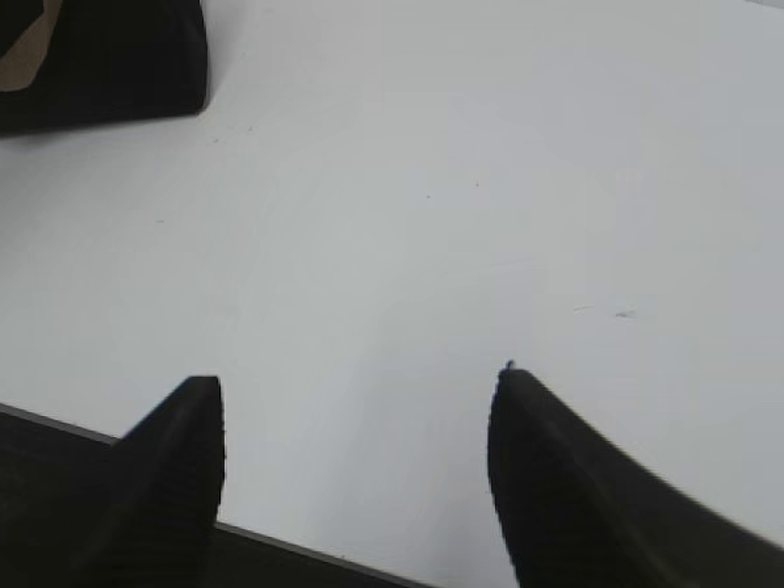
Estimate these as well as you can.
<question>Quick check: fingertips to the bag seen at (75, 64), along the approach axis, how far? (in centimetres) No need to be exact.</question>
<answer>33 cm</answer>
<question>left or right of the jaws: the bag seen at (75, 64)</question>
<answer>Left</answer>
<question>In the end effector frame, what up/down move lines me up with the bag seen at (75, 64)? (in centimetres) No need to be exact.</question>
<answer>3 cm up</answer>
